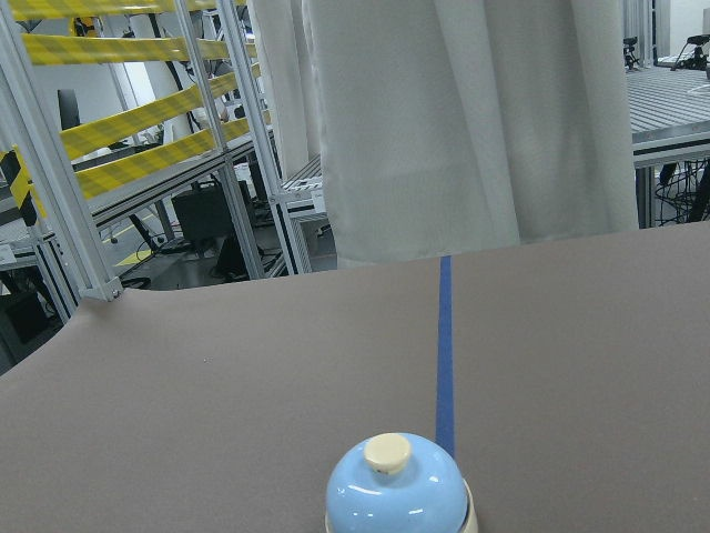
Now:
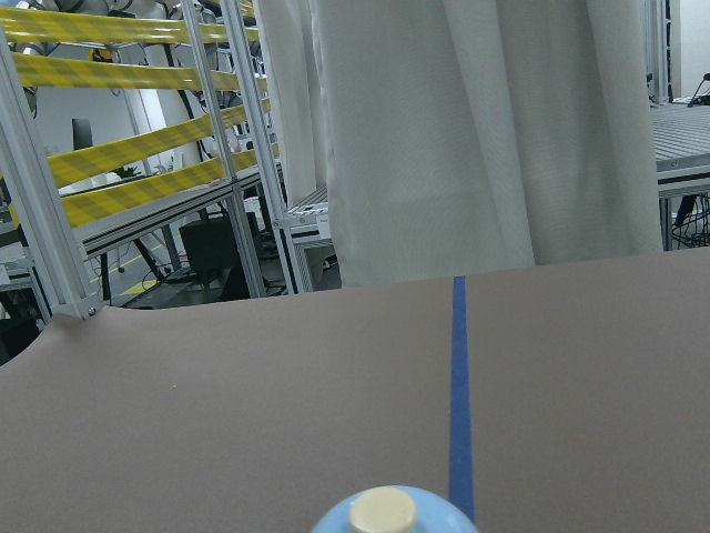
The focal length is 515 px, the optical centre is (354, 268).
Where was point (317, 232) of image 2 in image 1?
[313, 207]
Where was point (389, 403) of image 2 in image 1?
[388, 370]
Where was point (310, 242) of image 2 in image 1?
[305, 216]
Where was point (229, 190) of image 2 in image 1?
[221, 161]
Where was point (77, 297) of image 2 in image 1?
[102, 281]
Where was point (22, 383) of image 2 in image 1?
[65, 360]
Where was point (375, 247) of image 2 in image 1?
[368, 219]
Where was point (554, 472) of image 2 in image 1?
[516, 420]
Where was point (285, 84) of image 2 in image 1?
[276, 60]
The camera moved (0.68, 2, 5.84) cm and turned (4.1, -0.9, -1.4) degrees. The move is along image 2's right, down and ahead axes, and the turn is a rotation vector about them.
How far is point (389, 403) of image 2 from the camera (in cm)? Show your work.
Same point in image 1: (388, 370)
Lens distortion: small
Without the rotation = (388, 370) rotated by (-4.1, 0.9, 1.4) degrees = (394, 410)
Parallax in y = 410 - 403 = 7 px, too small to triangulate
Estimated depth ~ 29.4 cm
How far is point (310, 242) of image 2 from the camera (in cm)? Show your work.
Same point in image 1: (305, 216)
Lens distortion: small
Without the rotation = (305, 216) rotated by (-4.1, 0.9, 1.4) degrees = (314, 252)
Parallax in y = 252 - 242 = 10 px
Pixels from centre = 252 - 268 = -16 px
Depth = (focal length * move down - pixels from centre * move ahead) / parallax = (515 * 2 - (-16) * 5.84) / 10 = (1030 - (-93.44)) / 10 = 1123.44 / 10 = 112.3 cm
